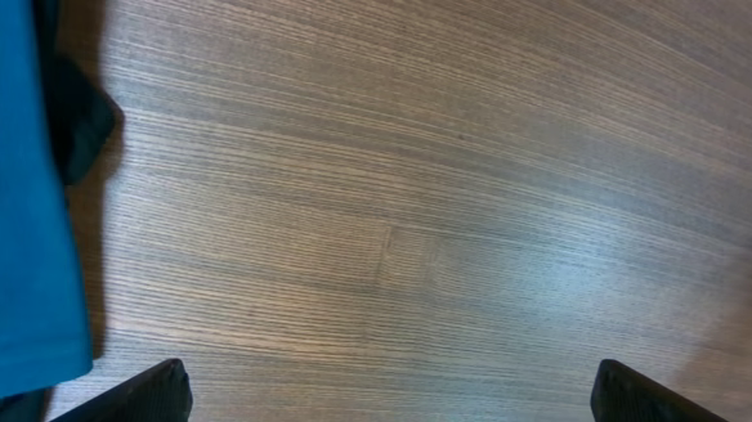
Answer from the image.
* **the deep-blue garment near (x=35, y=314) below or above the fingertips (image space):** above
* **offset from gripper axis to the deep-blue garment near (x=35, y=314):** left by 18.7 cm; down by 6.1 cm
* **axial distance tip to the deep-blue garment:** 10.4 cm
